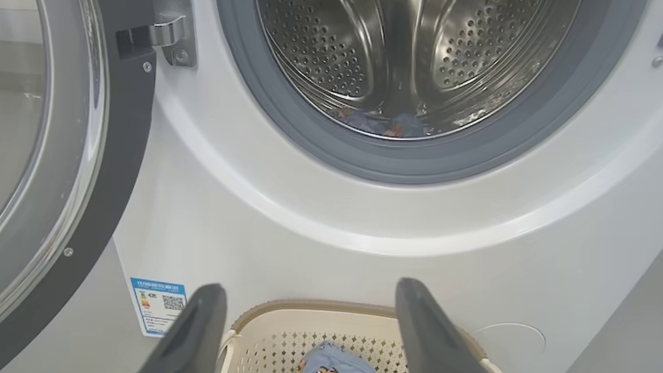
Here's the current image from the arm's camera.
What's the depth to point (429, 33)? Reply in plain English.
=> It's roughly 65.0cm from the lens.
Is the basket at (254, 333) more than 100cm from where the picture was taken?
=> no
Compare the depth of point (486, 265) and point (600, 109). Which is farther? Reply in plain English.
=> Point (486, 265) is deeper.
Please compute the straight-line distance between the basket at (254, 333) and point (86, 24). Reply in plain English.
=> It comes to 34.7cm.
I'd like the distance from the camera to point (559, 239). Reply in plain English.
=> It's 42.4cm away.
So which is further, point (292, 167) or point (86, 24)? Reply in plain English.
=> Point (292, 167) is further away.
